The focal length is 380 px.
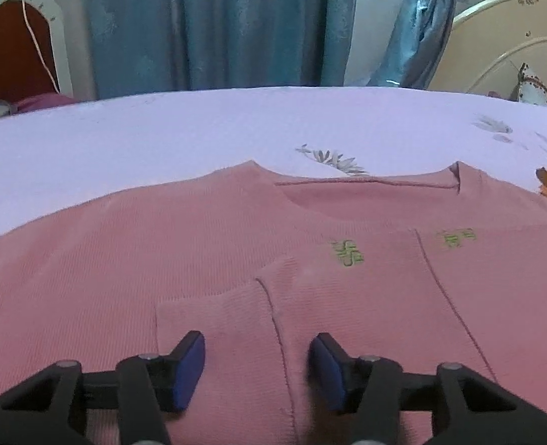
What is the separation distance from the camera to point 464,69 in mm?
1215

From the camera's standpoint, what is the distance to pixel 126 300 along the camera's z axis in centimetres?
16.5

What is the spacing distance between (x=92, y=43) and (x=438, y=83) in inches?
48.62

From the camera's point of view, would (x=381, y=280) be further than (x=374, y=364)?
Yes

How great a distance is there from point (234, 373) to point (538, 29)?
5.526 ft

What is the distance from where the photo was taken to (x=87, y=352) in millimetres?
139

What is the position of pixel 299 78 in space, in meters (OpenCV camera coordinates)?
(0.087, -0.472, 1.167)

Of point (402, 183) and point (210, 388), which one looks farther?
point (402, 183)

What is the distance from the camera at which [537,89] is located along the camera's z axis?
1.153 meters

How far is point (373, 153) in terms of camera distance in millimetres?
307

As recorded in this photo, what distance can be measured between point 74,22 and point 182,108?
106.5 cm

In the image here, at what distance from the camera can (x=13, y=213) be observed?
0.230 metres

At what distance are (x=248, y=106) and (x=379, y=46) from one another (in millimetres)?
1073

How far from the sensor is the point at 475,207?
0.811 ft

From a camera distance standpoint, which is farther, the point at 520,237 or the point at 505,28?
the point at 505,28

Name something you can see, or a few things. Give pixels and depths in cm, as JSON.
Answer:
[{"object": "floral bedsheet", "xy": [168, 135], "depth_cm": 32.2}]

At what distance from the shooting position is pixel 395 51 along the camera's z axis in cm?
117.0

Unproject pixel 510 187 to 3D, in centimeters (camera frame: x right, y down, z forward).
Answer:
(20.7, -3.5, 28.0)
